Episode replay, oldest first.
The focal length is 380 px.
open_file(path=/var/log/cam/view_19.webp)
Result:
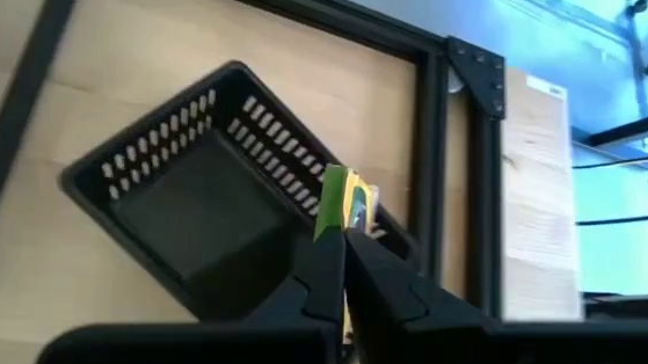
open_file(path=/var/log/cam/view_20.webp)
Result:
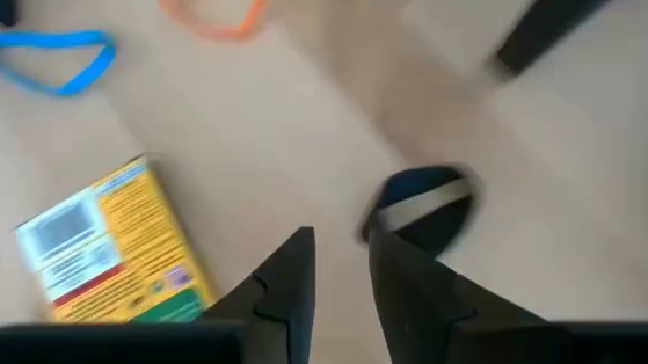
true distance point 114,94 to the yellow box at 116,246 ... 3in
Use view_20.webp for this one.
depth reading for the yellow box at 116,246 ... 7in
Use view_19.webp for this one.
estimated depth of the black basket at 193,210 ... 9in
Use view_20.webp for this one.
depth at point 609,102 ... 7in
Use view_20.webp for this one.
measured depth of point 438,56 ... 7in
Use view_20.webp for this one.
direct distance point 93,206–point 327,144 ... 4in
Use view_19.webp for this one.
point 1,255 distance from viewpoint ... 8in
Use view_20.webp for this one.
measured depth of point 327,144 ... 7in
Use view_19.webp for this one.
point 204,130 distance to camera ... 10in
